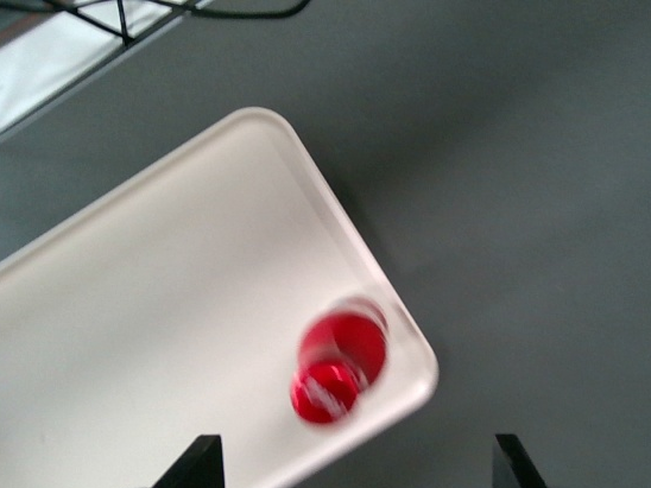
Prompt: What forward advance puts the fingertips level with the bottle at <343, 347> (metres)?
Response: ~0.069 metres

